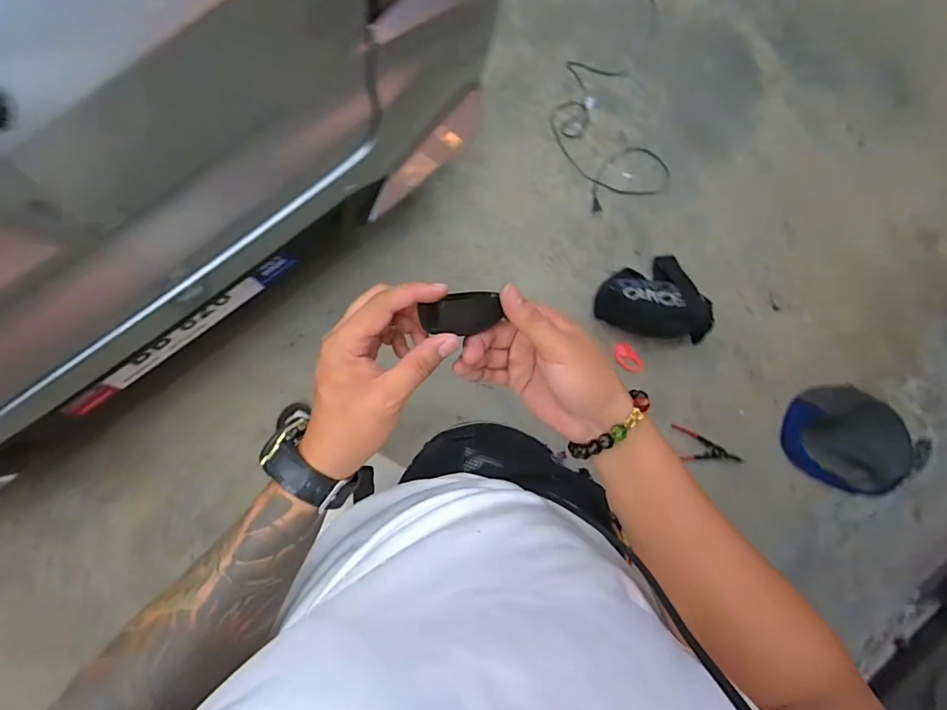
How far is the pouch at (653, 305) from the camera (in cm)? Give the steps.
Edges: (593, 304), (712, 304)
Actual span ≈ 34.6 cm
Span in the image = 712 - 593 = 119 px
Focal length ≈ 490 px
Depth = focal length · actual span / span in the image = 490 · 34.6 / 119 = 142.5 cm
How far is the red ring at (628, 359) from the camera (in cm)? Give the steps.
Edges: (616, 343), (639, 372)
Actual span ≈ 11.2 cm
Span in the image = √((639 - 616)² + (372 - 343)²) = 37 px
Depth = focal length · actual span / span in the image = 490 · 11.2 / 37 = 148.3 cm
